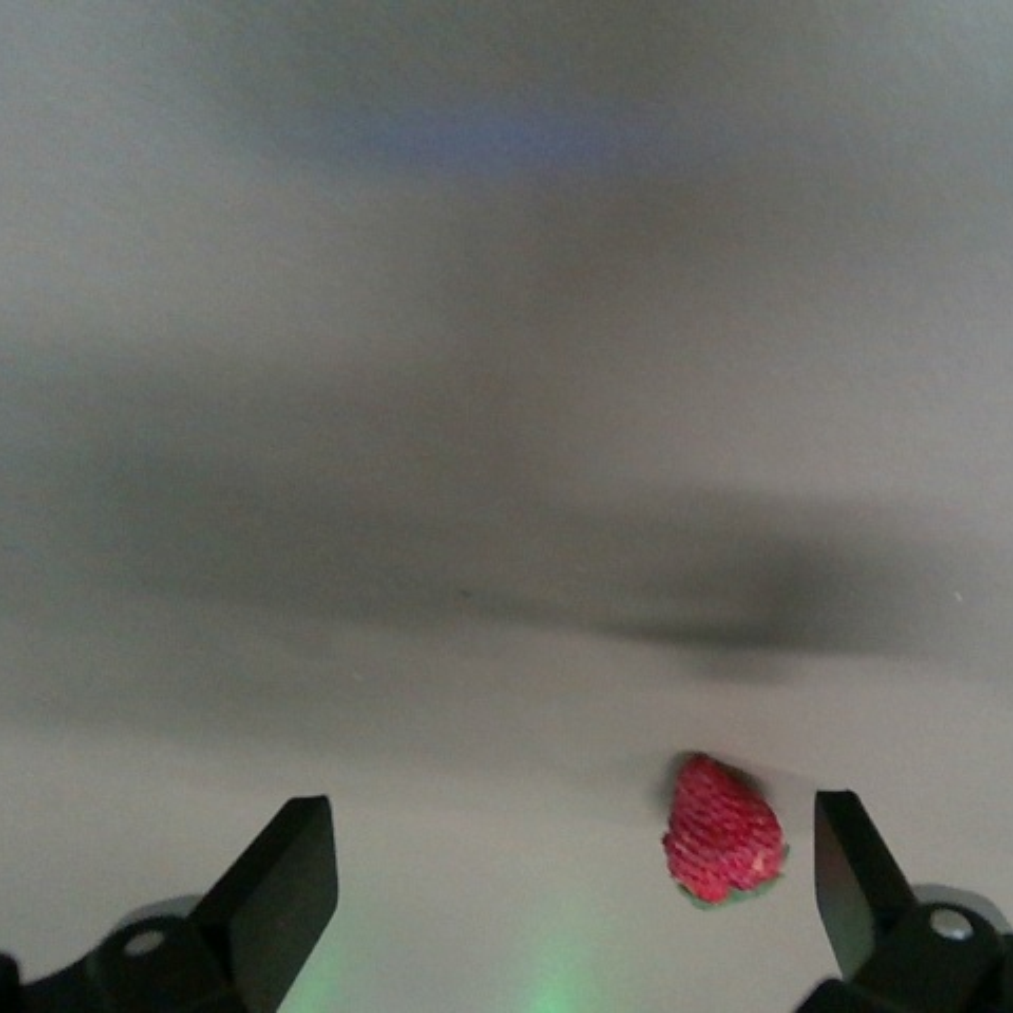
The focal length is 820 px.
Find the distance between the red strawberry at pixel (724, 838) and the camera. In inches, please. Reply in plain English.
The range from the camera to the red strawberry at pixel (724, 838) is 8.0 in.
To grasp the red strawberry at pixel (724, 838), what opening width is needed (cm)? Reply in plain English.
The span of the red strawberry at pixel (724, 838) from edge to edge is 2.9 cm.
